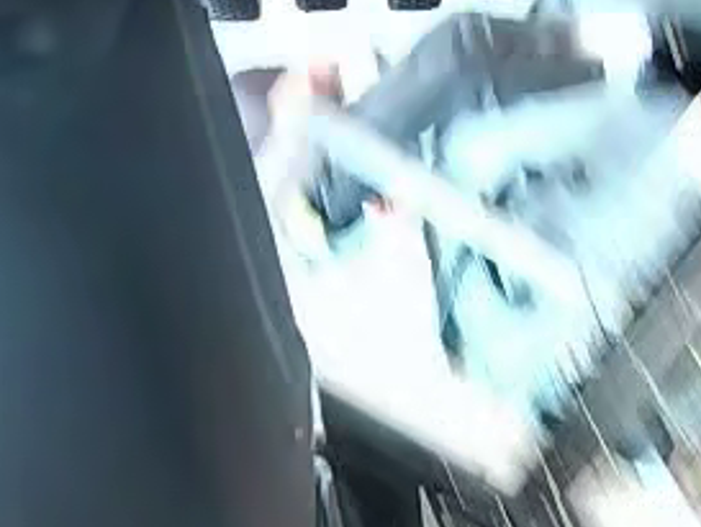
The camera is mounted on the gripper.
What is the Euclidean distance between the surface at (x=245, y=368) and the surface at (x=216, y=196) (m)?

Just about 0.016 meters.

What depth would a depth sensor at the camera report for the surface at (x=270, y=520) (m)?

It's roughly 0.076 meters from the lens.

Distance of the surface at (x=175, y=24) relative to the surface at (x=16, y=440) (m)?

Estimated: 0.033 meters.

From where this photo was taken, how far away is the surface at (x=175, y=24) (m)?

I'd estimate 0.059 meters.

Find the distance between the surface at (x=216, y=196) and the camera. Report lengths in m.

Somewhere near 0.064 meters.

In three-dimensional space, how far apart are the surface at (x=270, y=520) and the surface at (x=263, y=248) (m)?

About 0.025 meters apart.

